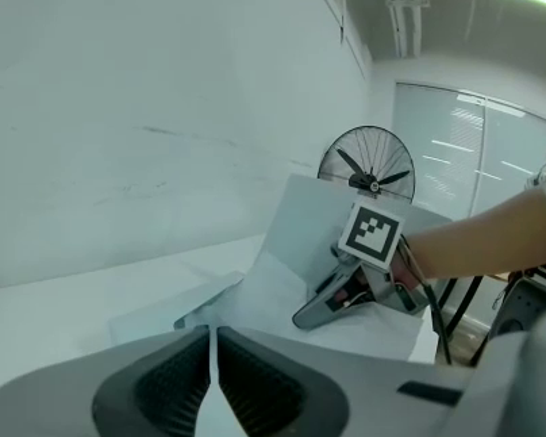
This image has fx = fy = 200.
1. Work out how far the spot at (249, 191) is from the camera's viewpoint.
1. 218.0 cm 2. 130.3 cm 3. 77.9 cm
3.
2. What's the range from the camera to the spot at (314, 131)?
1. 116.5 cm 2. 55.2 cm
1.
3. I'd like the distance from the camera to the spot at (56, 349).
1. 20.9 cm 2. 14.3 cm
2.
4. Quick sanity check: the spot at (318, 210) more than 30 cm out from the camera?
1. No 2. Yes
2.
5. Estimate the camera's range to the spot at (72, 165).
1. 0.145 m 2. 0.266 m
2.
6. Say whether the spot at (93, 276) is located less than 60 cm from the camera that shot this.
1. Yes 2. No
1.
